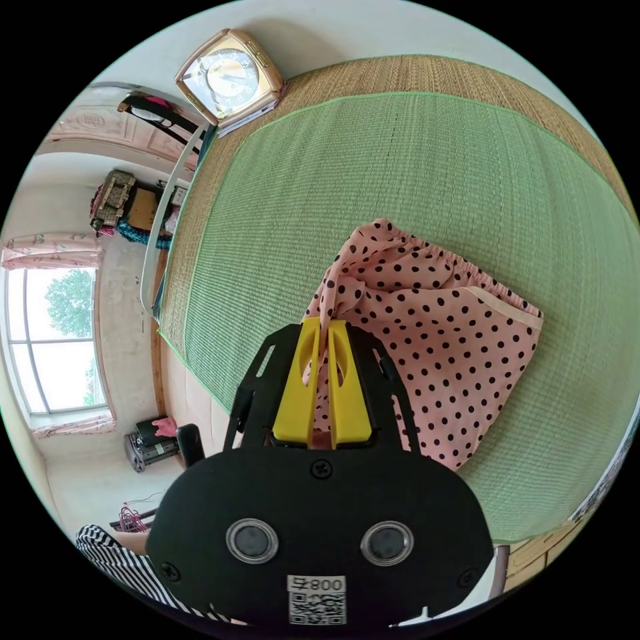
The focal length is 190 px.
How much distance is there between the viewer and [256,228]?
0.39 meters

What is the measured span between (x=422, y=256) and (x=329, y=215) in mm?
186

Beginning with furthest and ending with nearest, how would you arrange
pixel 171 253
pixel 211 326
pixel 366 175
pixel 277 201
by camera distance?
pixel 171 253
pixel 211 326
pixel 277 201
pixel 366 175

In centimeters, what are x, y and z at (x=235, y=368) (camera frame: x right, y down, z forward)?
(-21.9, 10.9, 42.7)

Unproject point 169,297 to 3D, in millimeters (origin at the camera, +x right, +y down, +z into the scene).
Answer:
(-697, -121, 670)

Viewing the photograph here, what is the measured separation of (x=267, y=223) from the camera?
1.225 ft

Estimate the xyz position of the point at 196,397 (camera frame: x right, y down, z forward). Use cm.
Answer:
(-170.1, 98.0, 205.7)

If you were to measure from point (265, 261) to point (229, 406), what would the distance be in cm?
37.5

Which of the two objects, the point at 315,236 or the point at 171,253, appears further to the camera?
the point at 171,253

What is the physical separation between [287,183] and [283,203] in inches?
2.12

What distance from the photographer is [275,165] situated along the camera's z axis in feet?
1.18

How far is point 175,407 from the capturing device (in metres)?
2.55

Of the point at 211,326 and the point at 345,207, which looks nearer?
the point at 345,207

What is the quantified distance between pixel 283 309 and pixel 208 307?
0.987 feet

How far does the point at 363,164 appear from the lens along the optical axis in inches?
10.22

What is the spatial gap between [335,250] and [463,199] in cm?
22.4

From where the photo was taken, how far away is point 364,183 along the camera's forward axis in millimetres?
263

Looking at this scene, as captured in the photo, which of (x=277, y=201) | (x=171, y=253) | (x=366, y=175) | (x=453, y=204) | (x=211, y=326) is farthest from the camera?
(x=171, y=253)

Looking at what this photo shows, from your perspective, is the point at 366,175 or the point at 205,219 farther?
the point at 205,219

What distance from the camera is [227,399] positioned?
438 mm

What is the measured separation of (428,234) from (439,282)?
3.36 inches

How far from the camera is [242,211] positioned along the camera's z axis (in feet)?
1.37

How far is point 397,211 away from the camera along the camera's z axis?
0.796 feet
